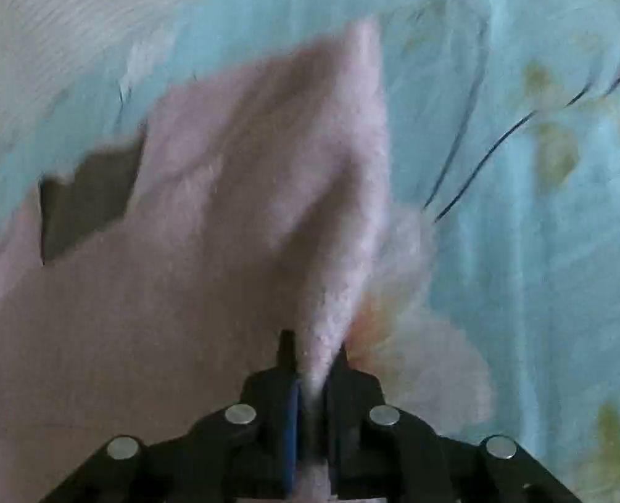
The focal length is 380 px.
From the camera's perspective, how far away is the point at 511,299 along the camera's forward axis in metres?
0.095

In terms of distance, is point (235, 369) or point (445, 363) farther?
point (235, 369)

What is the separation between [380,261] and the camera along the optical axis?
0.407ft

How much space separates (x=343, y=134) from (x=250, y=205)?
1.75 inches

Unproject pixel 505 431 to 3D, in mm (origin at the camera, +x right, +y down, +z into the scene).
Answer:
(52, 49, 84)

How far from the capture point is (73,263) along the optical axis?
8.39 inches

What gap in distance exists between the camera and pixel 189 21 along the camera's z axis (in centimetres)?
24.3

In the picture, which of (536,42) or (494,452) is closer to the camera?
(494,452)

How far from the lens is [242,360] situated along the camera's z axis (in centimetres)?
13.0

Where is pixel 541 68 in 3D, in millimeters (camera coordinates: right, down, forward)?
(83, -65, 105)

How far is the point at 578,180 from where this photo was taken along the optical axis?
9.1 centimetres

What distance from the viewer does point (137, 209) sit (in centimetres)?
18.9

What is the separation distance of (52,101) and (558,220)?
0.461 m

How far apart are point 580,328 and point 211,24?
10.87 inches

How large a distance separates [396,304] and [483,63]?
0.311 ft

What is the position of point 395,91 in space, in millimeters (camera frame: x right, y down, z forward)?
(34, -64, 139)

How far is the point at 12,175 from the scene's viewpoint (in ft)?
1.186

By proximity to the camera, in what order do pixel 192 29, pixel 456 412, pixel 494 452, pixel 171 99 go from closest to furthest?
pixel 494 452 → pixel 456 412 → pixel 171 99 → pixel 192 29

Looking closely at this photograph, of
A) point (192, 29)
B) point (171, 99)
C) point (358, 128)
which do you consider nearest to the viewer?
point (358, 128)

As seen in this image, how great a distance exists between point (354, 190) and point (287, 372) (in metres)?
0.061

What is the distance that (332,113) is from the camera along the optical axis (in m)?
0.132

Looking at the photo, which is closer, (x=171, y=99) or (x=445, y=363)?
(x=445, y=363)

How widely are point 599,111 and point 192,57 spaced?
240 millimetres
